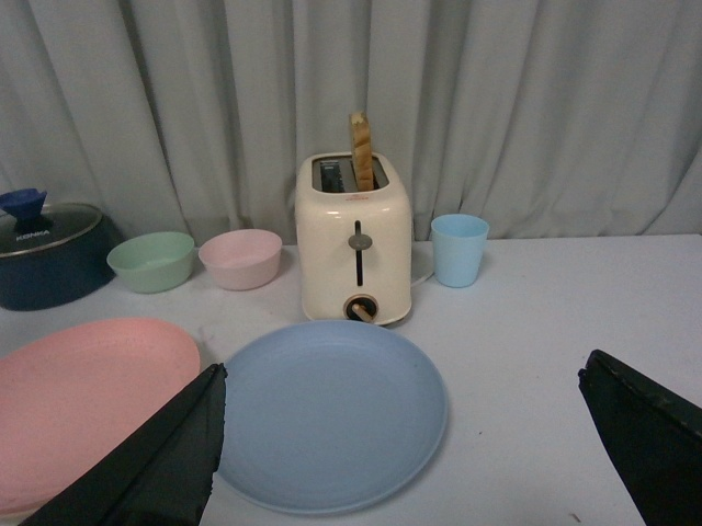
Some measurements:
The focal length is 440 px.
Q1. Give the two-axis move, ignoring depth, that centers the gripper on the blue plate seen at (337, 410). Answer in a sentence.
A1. Move the gripper 0.9 in to the left and 10.3 in down.

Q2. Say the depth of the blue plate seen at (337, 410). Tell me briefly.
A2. Approximately 16.6 in.

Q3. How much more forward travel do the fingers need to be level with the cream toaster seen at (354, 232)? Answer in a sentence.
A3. I'd say 13.2 in.

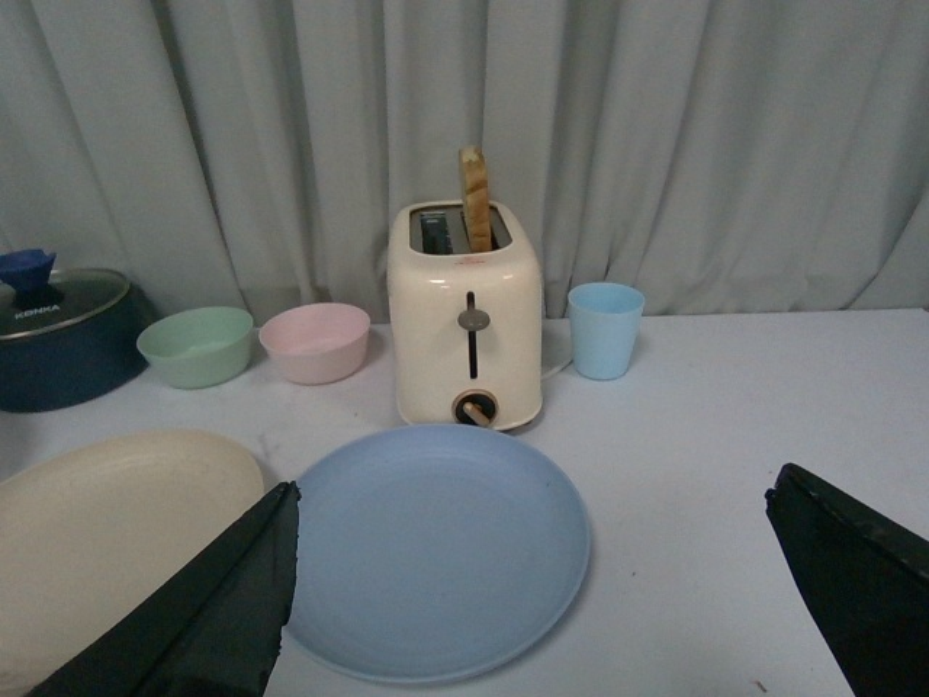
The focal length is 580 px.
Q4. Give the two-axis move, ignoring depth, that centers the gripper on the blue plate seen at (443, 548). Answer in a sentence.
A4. Move the gripper 1.0 in to the left and 10.2 in down.

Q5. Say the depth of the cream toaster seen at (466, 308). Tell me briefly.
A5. Approximately 17.7 in.

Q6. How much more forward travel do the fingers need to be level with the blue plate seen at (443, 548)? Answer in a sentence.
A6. I'd say 8.5 in.

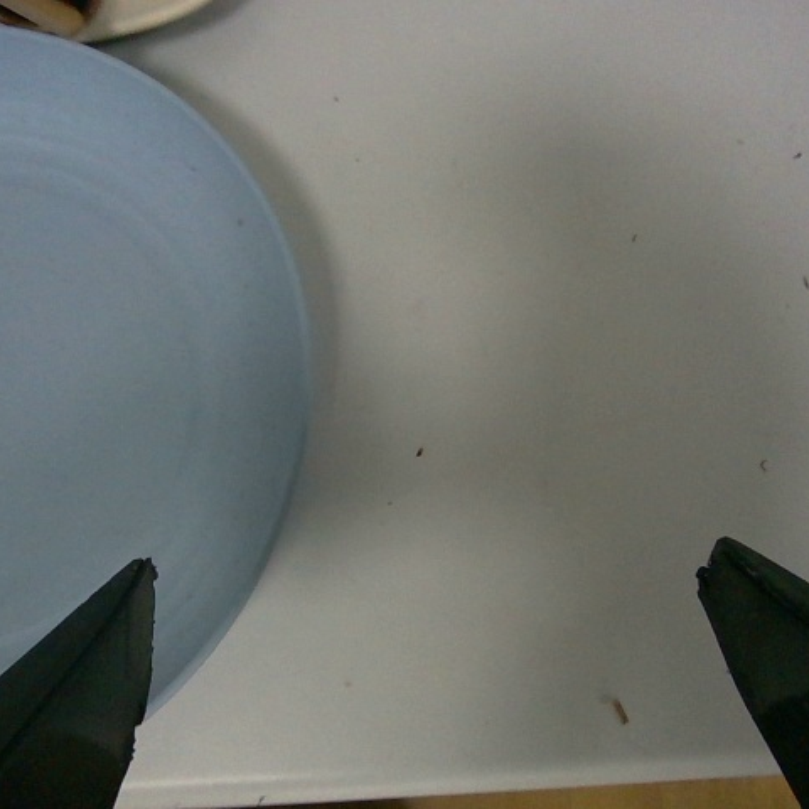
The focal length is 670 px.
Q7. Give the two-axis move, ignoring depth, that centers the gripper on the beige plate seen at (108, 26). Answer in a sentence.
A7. Move the gripper 3.2 in to the left and 2.8 in up.

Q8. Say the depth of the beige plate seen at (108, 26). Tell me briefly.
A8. Approximately 8.1 in.

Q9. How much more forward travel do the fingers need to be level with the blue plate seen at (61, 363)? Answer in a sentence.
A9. I'd say 4.4 in.

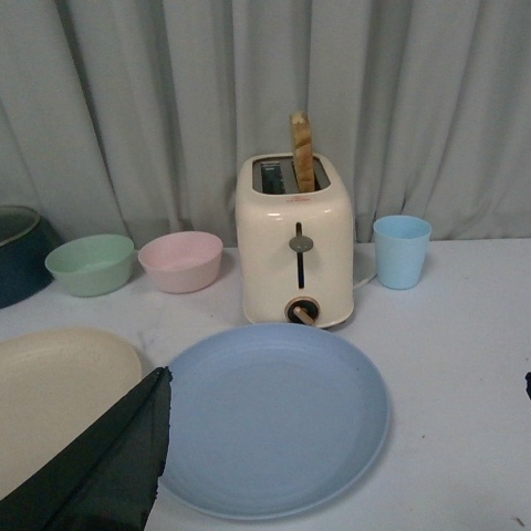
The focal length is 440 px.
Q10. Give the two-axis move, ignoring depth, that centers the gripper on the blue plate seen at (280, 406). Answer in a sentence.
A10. Move the gripper 1.0 in to the left and 10.3 in down.

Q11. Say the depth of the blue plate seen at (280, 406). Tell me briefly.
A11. Approximately 16.9 in.

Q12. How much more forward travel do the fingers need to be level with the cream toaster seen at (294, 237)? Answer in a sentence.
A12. I'd say 13.0 in.

